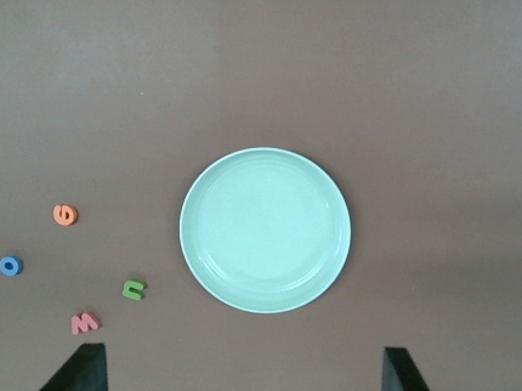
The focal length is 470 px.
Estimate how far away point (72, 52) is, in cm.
54.6
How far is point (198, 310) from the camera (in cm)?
59.4
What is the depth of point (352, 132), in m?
0.544
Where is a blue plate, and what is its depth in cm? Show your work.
Position in the image: (265, 217)
Opposite edges: (180, 230), (350, 230)
Size in the image = 350 - 180 = 170 px
Real size ≈ 19.8 cm
Distance from the camera = focal length × real size / size in the image = 470 × 19.8 / 170 = 54.7 cm
